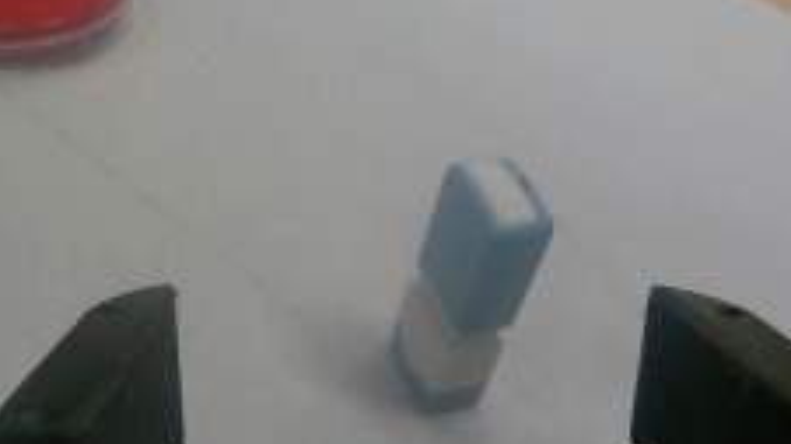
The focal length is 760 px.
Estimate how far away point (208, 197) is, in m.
0.226
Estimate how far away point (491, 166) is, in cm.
15.1
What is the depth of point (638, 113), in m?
0.279
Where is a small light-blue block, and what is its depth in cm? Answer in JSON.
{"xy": [488, 232], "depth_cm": 14.3}
